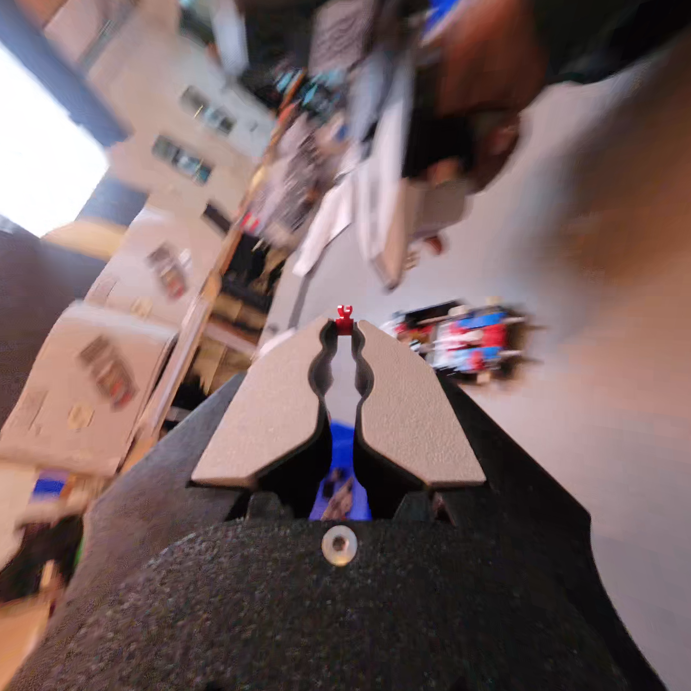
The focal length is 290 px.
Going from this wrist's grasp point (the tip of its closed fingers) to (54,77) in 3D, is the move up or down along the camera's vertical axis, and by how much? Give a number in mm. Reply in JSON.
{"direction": "up", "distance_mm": 399}

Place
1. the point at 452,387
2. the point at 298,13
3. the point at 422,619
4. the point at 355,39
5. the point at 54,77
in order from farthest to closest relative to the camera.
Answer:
the point at 54,77, the point at 355,39, the point at 298,13, the point at 452,387, the point at 422,619

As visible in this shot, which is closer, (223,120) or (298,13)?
(298,13)

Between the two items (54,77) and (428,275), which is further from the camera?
(54,77)

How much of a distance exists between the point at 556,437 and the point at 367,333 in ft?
0.412

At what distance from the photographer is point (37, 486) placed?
128.3cm

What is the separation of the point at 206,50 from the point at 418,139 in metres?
7.173

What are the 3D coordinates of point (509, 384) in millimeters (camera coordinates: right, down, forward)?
(105, 25, 187)

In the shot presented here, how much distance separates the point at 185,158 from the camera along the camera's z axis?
4544 mm

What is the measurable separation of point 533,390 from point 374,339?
124 mm

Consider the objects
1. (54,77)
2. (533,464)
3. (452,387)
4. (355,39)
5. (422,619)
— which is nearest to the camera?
(422,619)

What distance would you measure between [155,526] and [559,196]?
0.278 m

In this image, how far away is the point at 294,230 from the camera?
2.261 feet

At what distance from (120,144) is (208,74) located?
2.131 metres

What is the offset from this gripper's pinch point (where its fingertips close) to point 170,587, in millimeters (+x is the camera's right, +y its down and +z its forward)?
(-25, 46, -100)

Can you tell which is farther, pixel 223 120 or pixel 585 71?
pixel 223 120

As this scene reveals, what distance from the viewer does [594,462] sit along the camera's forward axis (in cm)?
14.1

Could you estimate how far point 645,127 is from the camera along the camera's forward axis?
176mm

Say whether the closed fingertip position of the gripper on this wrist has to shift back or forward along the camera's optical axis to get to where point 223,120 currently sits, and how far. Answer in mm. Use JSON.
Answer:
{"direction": "forward", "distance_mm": 4796}

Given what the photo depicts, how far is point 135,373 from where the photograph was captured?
379 millimetres

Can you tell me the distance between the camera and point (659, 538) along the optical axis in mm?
117

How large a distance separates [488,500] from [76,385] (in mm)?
469

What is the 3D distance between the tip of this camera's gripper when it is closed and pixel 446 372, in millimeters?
105

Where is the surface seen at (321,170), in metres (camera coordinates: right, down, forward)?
(-0.054, -0.389, 0.643)

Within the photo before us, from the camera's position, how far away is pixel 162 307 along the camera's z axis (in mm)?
422

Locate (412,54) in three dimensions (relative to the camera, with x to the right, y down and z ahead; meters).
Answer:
(0.032, -0.137, 0.137)

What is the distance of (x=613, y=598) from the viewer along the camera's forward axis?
0.395ft
